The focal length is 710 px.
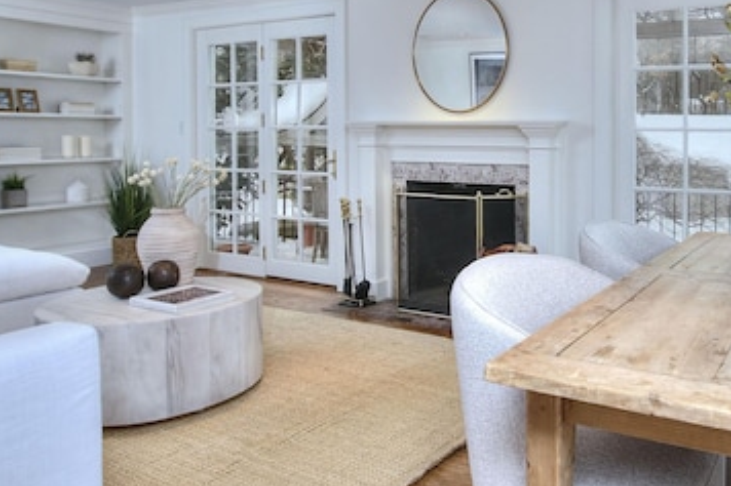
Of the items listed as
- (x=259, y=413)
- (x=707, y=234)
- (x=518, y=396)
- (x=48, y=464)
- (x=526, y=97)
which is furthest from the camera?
(x=526, y=97)

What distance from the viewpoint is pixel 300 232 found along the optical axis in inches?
221

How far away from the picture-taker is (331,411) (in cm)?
298

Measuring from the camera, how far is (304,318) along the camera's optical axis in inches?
175

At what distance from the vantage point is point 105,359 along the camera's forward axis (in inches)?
112

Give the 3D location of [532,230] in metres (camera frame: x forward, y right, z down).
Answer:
(4.28, 1.04, -0.08)

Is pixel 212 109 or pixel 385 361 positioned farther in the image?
pixel 212 109

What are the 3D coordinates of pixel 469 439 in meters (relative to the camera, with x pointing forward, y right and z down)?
(1.42, 0.21, 0.39)

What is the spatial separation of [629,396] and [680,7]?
3501 mm

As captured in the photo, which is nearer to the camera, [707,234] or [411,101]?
[707,234]

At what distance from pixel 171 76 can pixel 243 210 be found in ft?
4.31

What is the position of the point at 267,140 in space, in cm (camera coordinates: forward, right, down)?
(570, -75, -82)

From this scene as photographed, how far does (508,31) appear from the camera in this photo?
432 cm

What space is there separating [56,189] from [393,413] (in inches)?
177

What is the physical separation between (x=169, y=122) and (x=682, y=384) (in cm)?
577

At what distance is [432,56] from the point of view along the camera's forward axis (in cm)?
463

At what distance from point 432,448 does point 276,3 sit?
3889 mm

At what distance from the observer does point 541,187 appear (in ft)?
13.8

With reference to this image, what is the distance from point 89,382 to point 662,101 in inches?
130

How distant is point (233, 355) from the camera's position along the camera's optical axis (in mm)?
3043

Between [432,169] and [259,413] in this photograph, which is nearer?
[259,413]

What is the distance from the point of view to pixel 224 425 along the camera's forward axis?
2890 mm

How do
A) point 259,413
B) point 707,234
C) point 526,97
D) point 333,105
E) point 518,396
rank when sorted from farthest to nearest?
point 333,105 > point 526,97 > point 259,413 > point 707,234 > point 518,396
